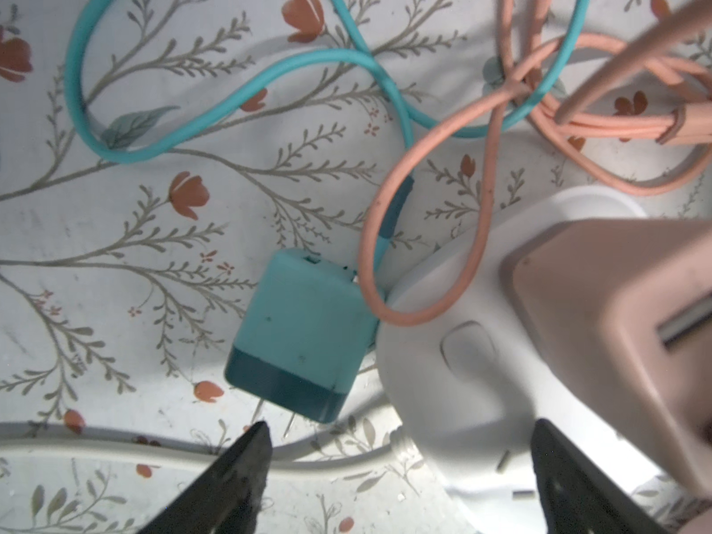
> I need to center on the white socket at x=434, y=393. Shift left or right?
A. right
B. left
A
> can u tell if the pink plug at x=642, y=346 is left or right of gripper
A. left
B. right
B
> How far ahead along the tool axis is the white socket at x=434, y=393 from the TCP? No need to be exact.
7 mm
